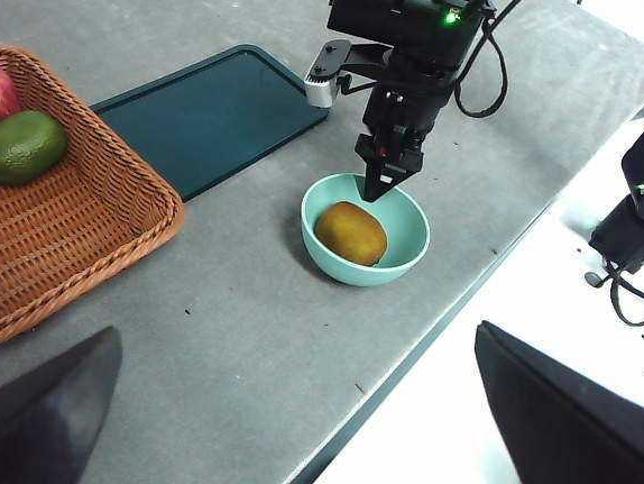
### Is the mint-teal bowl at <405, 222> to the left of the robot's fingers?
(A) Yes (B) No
(B)

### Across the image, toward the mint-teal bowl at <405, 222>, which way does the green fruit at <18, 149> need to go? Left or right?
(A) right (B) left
(A)

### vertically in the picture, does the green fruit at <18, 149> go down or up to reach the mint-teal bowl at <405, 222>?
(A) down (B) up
(A)

